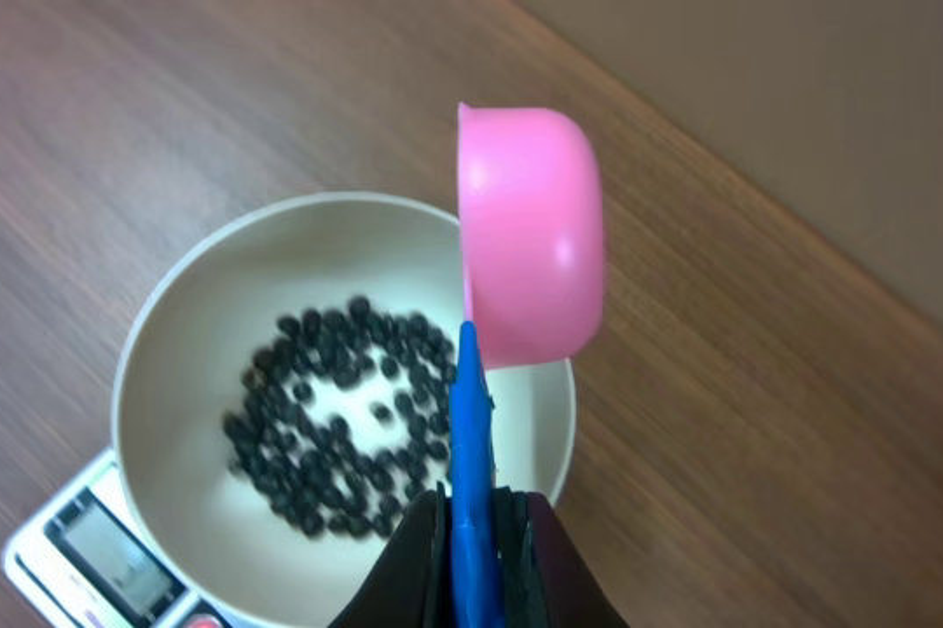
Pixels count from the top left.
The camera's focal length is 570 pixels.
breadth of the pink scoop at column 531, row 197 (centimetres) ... 3
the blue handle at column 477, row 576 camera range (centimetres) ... 7
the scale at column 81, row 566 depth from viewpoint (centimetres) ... 24
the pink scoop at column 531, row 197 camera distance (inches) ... 5
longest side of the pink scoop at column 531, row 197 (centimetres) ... 6
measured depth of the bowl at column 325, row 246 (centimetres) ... 26
